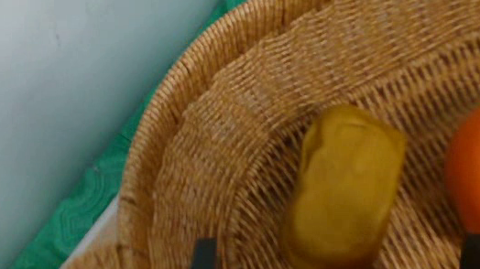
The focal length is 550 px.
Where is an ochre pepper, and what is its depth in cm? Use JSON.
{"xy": [351, 165], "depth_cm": 27.1}
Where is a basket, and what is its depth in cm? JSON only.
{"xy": [414, 48], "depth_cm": 33.0}
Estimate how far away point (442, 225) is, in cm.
30.8
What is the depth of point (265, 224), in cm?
31.5
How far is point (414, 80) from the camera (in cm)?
33.0
